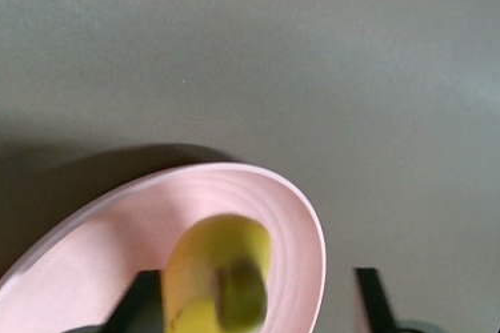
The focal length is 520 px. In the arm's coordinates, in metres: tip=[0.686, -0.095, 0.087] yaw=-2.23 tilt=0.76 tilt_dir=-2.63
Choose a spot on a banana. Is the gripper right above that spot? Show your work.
Banana: pixel (196, 317)
Where the gripper would land: (218, 259)
Offset right in the image: about -0.011 m
Offset up in the image: about -0.016 m
Image right, in the arm's axes = (cos(yaw), sin(yaw)) = (cos(-2.23), sin(-2.23)) = (-0.612, -0.790)
Image up, in the arm's axes = (-sin(yaw), cos(yaw)) = (0.790, -0.612)
Move = offset right * image right + offset up * image up = -0.011 * (-0.612, -0.790) + (-0.016) * (0.790, -0.612) = (-0.006, 0.018) m
Goal = tip + move = (0.686, -0.095) + (-0.006, 0.018) = (0.680, -0.077) m
Distance to move = sqrt((-0.006)^2 + 0.018^2) = 0.019 m
Lined up (within 0.02 m)? 0.019 < 0.02, so yes
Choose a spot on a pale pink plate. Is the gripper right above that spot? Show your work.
Pale pink plate: pixel (75, 249)
Where the gripper would land: (218, 259)
Offset right in the image: about -0.031 m
Offset up in the image: about -0.010 m
Image right, in the arm's axes = (cos(yaw), sin(yaw)) = (cos(-2.23), sin(-2.23)) = (-0.612, -0.790)
Image up, in the arm's axes = (-sin(yaw), cos(yaw)) = (0.790, -0.612)
Move = offset right * image right + offset up * image up = -0.031 * (-0.612, -0.790) + (-0.010) * (0.790, -0.612) = (0.011, 0.031) m
Goal = tip + move = (0.686, -0.095) + (0.011, 0.031) = (0.697, -0.064) m
Distance to move = sqrt(0.011^2 + 0.031^2) = 0.033 m
Lined up (within 0.02 m)? 0.033 >= 0.02, so no
